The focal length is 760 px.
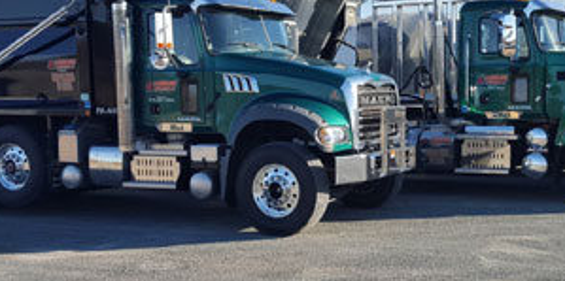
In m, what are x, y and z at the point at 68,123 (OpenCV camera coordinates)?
(-2.66, -0.22, 9.93)

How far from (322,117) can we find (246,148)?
1166 mm

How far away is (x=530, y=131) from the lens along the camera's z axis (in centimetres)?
990

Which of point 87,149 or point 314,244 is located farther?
point 87,149

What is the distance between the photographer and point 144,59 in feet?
29.8

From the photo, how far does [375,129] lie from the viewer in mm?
8352

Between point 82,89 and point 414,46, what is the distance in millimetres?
4977

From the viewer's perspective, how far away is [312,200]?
25.7 ft

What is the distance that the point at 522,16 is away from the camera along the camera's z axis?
9854 millimetres

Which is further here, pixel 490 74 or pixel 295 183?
pixel 490 74

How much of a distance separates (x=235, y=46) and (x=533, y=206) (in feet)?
14.2

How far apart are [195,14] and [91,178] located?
8.03 ft

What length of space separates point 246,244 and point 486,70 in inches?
173

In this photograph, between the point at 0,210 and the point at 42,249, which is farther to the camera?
the point at 0,210

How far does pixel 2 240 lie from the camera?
8.53 meters

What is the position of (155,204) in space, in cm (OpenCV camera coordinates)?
(-174, 89, 1088)

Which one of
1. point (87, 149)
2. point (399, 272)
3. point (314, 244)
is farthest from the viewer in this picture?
point (87, 149)

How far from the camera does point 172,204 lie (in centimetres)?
1082

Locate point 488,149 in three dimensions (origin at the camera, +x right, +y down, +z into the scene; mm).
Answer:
(2773, 132, 9975)

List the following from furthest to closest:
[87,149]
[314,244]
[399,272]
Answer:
[87,149] > [314,244] > [399,272]

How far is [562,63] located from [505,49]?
763 millimetres

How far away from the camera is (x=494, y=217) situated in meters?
8.78

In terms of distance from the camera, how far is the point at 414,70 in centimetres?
1149
